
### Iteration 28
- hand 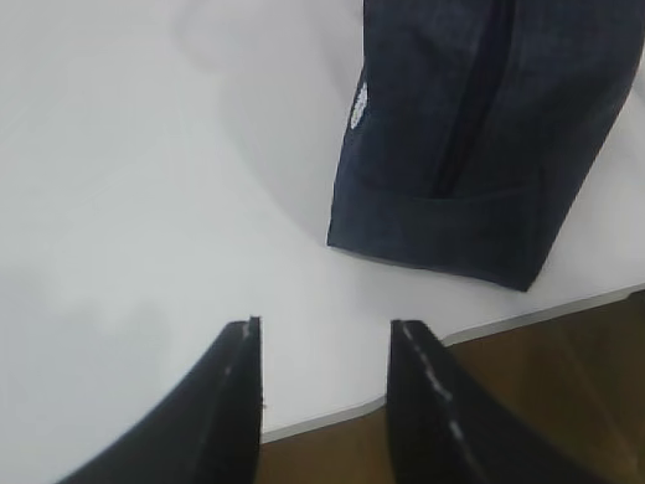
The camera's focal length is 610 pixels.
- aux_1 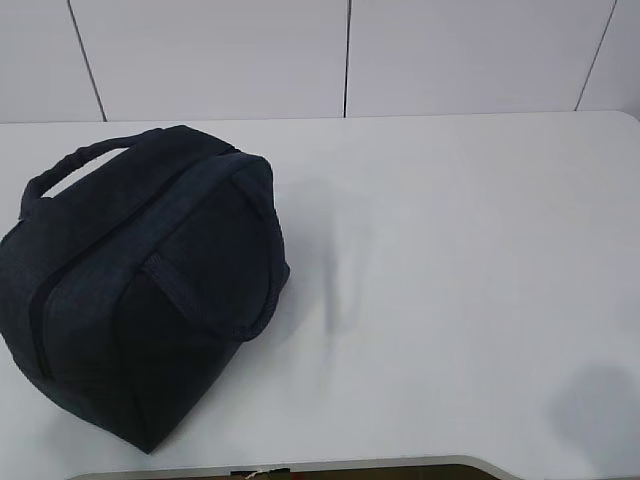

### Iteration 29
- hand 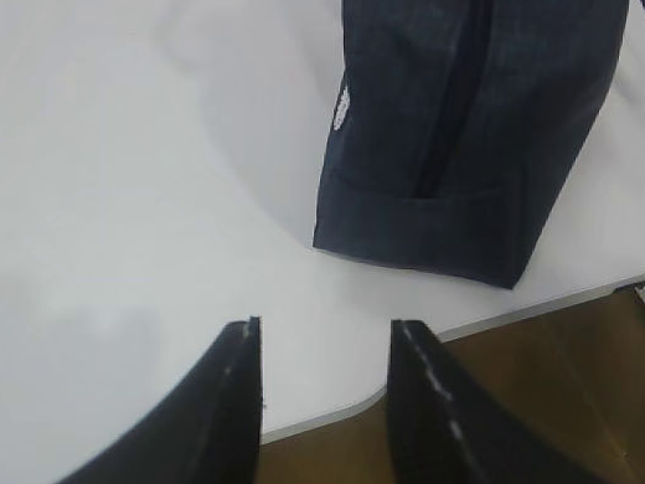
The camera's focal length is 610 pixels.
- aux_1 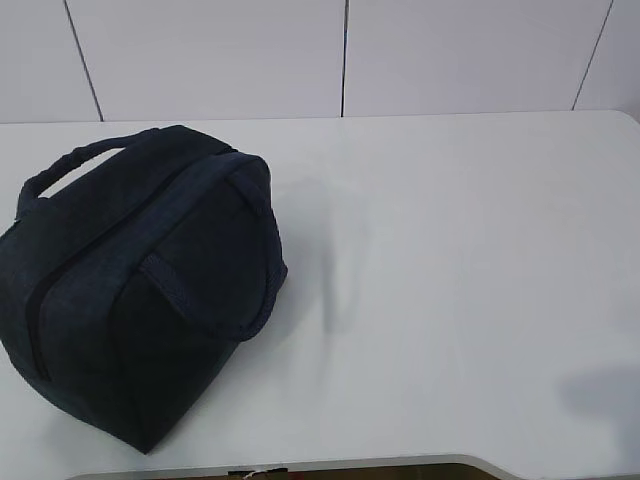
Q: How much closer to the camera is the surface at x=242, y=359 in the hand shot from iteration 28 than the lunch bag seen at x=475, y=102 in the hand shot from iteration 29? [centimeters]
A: 14.9 cm
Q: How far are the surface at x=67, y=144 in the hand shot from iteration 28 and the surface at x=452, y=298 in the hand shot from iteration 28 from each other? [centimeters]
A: 29.1 cm
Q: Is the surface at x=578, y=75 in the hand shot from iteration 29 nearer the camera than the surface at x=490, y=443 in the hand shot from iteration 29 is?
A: no
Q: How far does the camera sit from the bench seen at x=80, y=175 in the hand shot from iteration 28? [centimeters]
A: 42.3 cm
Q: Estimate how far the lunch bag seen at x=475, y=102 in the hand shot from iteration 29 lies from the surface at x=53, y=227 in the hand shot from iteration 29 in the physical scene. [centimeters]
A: 28.6 cm
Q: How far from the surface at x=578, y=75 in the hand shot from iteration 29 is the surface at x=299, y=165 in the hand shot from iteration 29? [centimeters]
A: 21.7 cm
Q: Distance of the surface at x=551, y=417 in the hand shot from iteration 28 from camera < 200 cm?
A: yes
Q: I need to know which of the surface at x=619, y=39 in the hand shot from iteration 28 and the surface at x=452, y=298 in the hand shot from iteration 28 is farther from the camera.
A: the surface at x=452, y=298 in the hand shot from iteration 28
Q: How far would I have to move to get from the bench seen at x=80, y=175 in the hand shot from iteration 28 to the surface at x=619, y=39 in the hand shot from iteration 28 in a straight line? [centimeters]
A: 34.2 cm
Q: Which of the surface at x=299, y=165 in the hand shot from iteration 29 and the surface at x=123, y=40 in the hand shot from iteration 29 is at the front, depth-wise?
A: the surface at x=299, y=165 in the hand shot from iteration 29
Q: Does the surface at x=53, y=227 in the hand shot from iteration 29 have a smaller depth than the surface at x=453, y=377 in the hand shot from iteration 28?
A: no
